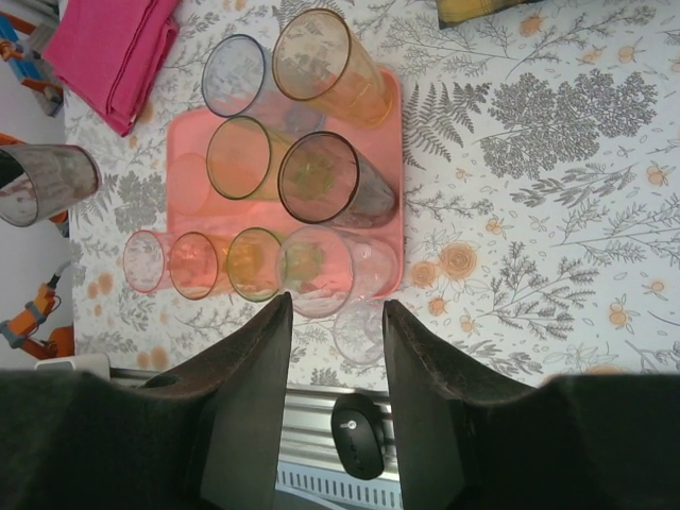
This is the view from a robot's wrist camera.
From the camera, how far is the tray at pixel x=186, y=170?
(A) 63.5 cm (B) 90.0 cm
(A)
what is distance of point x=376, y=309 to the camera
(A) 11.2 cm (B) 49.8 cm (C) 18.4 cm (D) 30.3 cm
(B)
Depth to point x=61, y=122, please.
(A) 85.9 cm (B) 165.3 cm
(A)
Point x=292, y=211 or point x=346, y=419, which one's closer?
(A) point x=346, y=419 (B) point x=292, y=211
(B)
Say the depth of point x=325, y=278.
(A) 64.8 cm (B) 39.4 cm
(B)
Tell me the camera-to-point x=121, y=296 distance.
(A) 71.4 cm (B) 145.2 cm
(A)
